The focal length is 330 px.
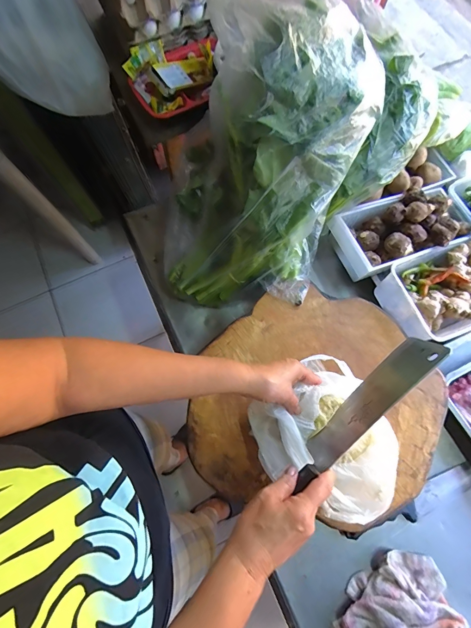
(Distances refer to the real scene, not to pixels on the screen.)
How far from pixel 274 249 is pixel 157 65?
0.416 m

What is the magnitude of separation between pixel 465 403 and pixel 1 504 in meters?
0.704

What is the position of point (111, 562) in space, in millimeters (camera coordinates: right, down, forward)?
(-93, 187, 246)

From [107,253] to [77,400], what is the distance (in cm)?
123.9

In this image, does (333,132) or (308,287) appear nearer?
(333,132)

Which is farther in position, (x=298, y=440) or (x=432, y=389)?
(x=432, y=389)

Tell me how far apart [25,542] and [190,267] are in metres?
0.509

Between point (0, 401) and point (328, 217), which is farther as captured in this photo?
point (328, 217)

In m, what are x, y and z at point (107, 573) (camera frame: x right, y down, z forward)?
(-0.094, 0.190, 0.240)

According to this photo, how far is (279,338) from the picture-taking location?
0.587 meters

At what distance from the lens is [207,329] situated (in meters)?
0.695

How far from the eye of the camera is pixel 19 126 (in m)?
1.005

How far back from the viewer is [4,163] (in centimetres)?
90.1

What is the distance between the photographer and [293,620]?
55.7cm

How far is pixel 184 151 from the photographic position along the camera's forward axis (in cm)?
61.0

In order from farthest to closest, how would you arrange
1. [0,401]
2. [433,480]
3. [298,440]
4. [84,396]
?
[433,480] → [298,440] → [84,396] → [0,401]

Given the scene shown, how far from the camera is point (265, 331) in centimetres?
59.3

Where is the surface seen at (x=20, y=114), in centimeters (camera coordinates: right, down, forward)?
(-62.3, -57.9, 94.9)

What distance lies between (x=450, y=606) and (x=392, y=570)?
0.330ft

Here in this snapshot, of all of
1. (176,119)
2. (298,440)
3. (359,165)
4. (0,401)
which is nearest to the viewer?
(0,401)

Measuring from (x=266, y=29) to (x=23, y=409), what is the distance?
510 millimetres

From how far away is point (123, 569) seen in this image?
9.90 inches

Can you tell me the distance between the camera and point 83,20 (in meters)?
0.631
